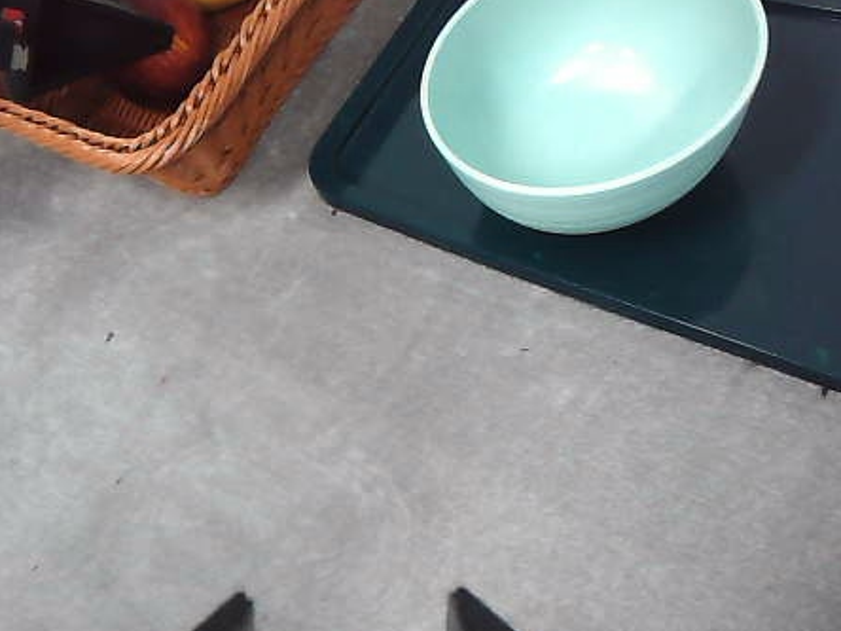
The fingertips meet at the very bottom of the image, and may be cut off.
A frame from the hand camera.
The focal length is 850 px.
In which lateral direction, left or right, does the dark tray @ (x=796, y=264) sit relative to the gripper? right
The basket @ (x=194, y=146): lateral and vertical shift needed to align the TCP (meters)? Number only. Positive means left and up. 0.069, 0.045
To reach the teal bowl @ (x=586, y=90), how far do I go left or right, up or down, forward or back (meters)? Number only. Use signs: + is left and up and forward. -0.101, 0.069, 0.283
